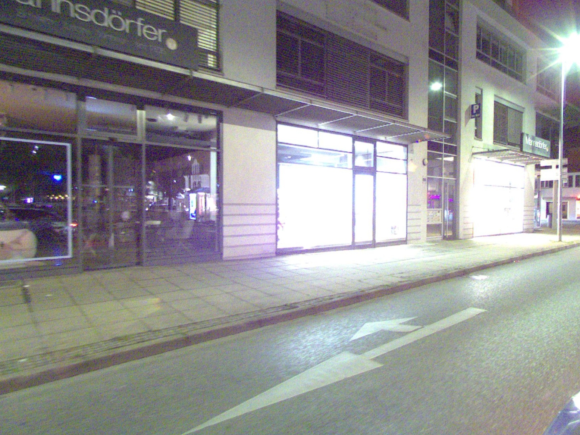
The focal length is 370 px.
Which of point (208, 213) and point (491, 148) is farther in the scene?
point (491, 148)

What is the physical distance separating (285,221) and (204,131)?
3.87 metres

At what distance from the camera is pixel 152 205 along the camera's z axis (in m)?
14.7

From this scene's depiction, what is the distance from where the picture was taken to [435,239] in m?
14.8

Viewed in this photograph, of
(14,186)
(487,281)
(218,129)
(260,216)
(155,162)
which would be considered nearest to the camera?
(487,281)

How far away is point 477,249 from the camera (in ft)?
39.6

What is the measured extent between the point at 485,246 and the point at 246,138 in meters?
9.19

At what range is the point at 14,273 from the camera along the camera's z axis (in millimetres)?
6341

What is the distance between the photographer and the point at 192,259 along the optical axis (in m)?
8.42

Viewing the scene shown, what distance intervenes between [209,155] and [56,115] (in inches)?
161

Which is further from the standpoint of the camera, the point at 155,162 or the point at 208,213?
the point at 155,162

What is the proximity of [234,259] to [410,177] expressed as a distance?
7887 millimetres

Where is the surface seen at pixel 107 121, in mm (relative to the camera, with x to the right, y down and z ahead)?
(-4952, -2511, 9943)

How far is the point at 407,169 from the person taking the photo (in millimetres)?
13633

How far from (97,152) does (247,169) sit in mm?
6895

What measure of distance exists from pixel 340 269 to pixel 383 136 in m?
6.19

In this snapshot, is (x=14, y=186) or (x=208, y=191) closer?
(x=208, y=191)

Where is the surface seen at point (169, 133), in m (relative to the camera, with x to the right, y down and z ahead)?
(-3.85, -2.57, 11.75)

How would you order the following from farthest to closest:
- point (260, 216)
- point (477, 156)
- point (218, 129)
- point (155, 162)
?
1. point (477, 156)
2. point (155, 162)
3. point (260, 216)
4. point (218, 129)

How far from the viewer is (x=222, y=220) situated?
880 centimetres

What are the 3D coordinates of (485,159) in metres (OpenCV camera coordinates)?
(10.25, -2.93, 19.48)

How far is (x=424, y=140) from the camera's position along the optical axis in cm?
1420

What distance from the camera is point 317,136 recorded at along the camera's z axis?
12337mm
